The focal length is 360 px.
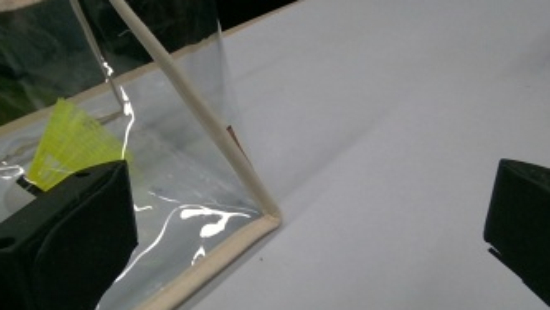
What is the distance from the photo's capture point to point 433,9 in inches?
18.84

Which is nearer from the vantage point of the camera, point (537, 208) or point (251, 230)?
point (537, 208)

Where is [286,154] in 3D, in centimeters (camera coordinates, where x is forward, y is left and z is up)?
(26.3, -0.9, 0.0)

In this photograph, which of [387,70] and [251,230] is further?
[387,70]

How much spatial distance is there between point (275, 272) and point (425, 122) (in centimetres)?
16.6

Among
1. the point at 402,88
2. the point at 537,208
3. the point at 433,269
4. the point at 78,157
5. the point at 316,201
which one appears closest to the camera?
the point at 537,208

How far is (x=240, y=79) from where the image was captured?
0.39 metres

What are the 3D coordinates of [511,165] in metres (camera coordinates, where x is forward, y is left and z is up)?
(0.082, -0.056, -0.003)

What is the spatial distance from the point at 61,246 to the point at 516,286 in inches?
6.86

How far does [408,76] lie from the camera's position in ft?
1.09

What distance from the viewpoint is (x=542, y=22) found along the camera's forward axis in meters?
0.39

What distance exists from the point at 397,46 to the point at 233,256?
30.9 cm

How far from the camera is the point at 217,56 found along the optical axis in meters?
0.45

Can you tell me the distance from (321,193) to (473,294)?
0.323ft

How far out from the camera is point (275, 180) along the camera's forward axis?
0.24m

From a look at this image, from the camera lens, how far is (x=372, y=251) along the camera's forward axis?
18.0 centimetres

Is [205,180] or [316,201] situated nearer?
[316,201]

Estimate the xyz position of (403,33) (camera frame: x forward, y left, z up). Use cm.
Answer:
(42.2, -15.2, 14.2)

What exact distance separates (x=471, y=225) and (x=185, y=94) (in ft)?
0.53

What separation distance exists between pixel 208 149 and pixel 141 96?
151mm

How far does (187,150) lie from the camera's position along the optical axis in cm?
28.7

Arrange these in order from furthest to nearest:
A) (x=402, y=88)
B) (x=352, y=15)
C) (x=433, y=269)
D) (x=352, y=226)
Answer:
(x=352, y=15)
(x=402, y=88)
(x=352, y=226)
(x=433, y=269)

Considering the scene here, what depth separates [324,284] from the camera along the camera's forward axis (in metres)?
0.17
